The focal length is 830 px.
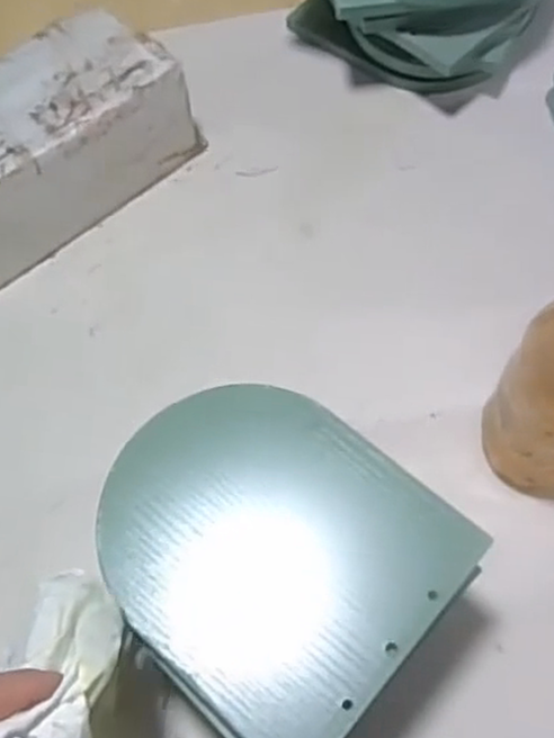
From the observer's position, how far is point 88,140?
0.573 metres

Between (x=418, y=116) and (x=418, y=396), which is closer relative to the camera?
(x=418, y=396)

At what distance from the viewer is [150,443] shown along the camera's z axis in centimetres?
42.8

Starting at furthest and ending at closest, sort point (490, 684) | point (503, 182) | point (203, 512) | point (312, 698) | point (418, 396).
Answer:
1. point (503, 182)
2. point (418, 396)
3. point (490, 684)
4. point (203, 512)
5. point (312, 698)

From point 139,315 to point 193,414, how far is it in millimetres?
179

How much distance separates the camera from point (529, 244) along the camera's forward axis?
2.028ft

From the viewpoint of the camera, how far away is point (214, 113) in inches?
27.21

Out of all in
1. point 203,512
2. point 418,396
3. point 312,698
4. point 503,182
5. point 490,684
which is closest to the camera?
point 312,698

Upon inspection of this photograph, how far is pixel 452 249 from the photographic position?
622mm

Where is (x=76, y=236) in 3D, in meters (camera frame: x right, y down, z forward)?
(-0.154, -0.102, 0.629)

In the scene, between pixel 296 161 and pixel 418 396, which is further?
pixel 296 161

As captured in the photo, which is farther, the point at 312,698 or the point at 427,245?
the point at 427,245

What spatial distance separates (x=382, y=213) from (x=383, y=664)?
36.1 centimetres

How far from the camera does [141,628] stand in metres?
0.395

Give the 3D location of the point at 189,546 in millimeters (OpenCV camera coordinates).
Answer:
(-43, 88, 414)

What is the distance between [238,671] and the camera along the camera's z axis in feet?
1.279

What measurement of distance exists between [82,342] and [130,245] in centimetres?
8.2

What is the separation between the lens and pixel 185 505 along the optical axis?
1.384 ft

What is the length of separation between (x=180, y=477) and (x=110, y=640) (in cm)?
9.0

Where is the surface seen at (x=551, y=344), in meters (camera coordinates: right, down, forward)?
(0.139, -0.013, 0.422)

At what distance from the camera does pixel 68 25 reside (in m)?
0.599

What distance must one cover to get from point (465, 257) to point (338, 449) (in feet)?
0.828

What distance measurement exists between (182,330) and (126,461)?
6.81 inches
